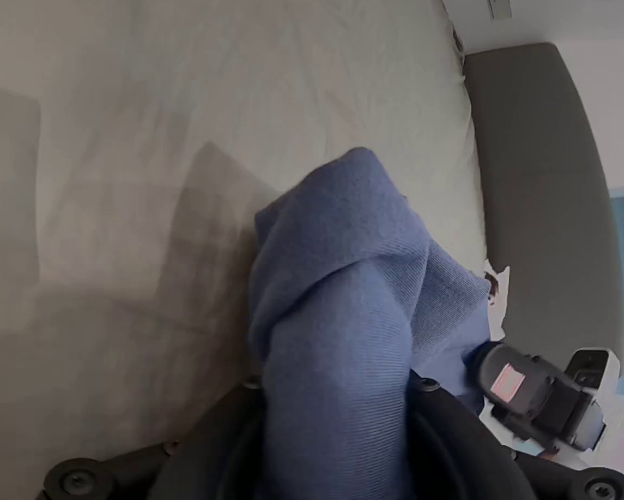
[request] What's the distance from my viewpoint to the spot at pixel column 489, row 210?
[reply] around 99.9cm
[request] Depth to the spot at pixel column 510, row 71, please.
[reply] around 104.1cm
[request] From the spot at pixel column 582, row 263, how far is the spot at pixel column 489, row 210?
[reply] around 39.3cm
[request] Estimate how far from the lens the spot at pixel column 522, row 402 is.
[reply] around 17.5cm
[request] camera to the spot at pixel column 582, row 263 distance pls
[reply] around 76.1cm
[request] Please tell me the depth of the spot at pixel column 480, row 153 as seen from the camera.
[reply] around 106.2cm
